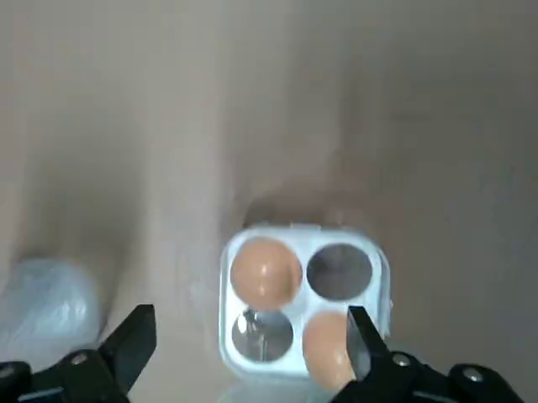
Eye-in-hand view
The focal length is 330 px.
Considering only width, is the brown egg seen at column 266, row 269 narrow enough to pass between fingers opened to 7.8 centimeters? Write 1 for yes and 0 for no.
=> 1
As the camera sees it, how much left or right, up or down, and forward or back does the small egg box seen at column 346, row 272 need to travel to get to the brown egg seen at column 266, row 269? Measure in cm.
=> 5.3 centimeters to the left; 0.8 centimeters up; 2.8 centimeters back
